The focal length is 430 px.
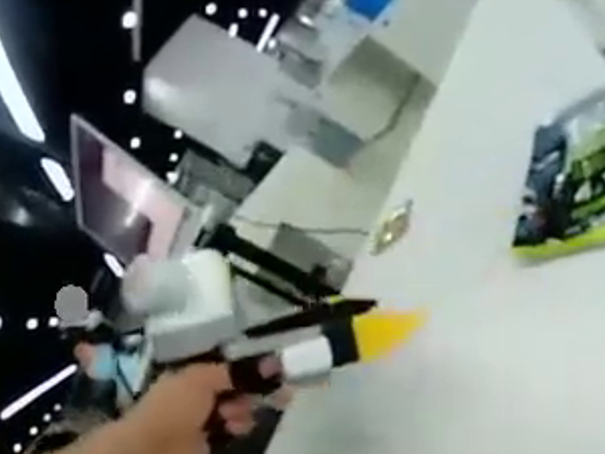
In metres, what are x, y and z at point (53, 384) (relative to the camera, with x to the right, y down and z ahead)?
(-3.426, 1.941, 4.728)

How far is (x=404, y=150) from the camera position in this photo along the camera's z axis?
2980 millimetres

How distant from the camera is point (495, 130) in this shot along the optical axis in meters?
0.391

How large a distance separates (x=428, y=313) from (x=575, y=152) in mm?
171

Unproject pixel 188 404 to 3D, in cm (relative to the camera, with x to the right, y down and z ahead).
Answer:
(-7.7, 11.5, 25.6)

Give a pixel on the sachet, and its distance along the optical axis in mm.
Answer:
(599,176), 218 mm

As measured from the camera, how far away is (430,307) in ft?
1.056

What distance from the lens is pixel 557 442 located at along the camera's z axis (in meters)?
0.152

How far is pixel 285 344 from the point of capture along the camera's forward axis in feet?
0.896

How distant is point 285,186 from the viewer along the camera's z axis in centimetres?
201.2

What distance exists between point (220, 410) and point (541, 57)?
46.6cm

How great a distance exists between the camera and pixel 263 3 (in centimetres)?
526.2

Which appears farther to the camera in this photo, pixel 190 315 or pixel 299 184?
pixel 299 184

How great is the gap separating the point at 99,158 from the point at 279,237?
4.700ft

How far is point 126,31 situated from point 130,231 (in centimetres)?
396.7

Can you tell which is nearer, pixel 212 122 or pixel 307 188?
pixel 307 188

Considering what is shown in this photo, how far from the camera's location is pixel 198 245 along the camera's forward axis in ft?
1.652

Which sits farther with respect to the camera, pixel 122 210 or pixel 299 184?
pixel 299 184
